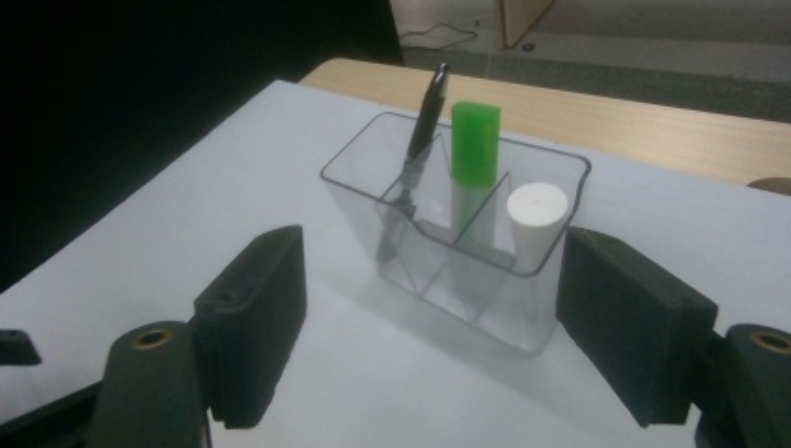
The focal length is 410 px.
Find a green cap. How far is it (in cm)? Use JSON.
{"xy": [476, 116], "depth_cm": 19.8}
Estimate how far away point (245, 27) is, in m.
1.249
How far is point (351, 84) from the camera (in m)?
0.535
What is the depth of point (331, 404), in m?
0.247
